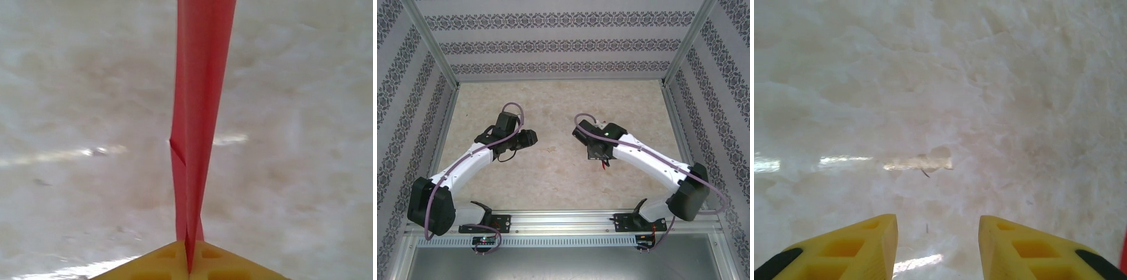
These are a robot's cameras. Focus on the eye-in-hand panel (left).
1. Would the point at (307,97) be more than 0.1 metres from the camera in this shot?
yes
2. How far does the camera sit from the point at (4,18)?
0.22 metres, roughly.
3. What's the z-distance of the point at (34,173) from the camera?
About 0.22 metres.
4. Work out how far the point at (79,110) is from the point at (96,34).
0.07 metres
5. Find the distance between the point at (127,143) and the camera.
The camera is 0.24 metres from the point at (127,143).
6. What's the depth to the point at (96,34)?
Somewhere near 0.23 metres.
